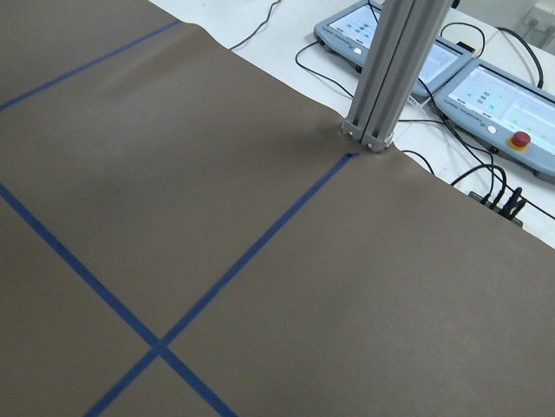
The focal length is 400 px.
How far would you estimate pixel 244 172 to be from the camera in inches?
20.64

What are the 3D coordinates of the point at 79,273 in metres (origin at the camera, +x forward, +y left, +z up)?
(0.421, 0.209, -0.069)

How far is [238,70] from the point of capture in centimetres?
64.6

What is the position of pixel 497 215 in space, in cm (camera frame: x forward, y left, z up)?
(52.7, -28.7, -1.1)

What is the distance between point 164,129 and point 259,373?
0.345 m

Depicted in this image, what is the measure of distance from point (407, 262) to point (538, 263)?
6.61 inches

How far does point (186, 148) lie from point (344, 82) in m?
0.430

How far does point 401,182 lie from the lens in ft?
1.781

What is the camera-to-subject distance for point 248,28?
2.983ft

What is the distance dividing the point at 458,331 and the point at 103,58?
62.6cm

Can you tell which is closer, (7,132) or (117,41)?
(7,132)

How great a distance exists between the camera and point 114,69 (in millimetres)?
616

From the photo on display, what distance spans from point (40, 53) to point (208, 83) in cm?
26.6

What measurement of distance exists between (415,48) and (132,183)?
36.5 cm

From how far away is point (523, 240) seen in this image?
0.507 meters

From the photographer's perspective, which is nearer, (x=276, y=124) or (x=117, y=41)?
(x=276, y=124)

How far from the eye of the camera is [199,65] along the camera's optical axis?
2.109 ft

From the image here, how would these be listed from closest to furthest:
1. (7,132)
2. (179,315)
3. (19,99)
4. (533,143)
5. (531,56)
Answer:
(179,315)
(7,132)
(19,99)
(533,143)
(531,56)

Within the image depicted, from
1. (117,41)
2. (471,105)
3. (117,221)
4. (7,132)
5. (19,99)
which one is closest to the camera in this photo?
(117,221)

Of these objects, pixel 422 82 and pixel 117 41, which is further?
pixel 422 82

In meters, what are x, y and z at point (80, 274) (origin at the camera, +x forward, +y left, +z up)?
(0.420, 0.208, -0.070)

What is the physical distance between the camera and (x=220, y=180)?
512 mm

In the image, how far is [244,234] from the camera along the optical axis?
470mm
